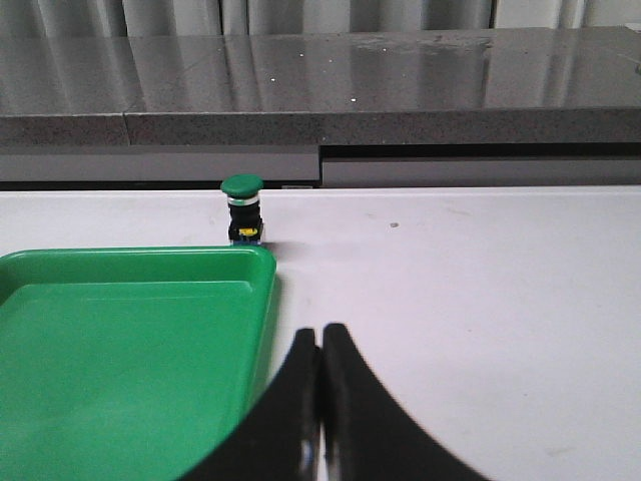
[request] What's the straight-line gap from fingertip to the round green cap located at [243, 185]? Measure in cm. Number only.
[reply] 33.7
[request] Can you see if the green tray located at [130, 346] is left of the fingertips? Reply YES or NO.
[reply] YES
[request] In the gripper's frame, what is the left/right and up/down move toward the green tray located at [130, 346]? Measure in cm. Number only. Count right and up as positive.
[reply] -14.5, -14.3
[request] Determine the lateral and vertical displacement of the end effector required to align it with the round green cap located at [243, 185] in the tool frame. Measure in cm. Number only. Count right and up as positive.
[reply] -7.1, -4.7
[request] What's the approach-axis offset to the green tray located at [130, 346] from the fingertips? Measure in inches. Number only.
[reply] 8.7
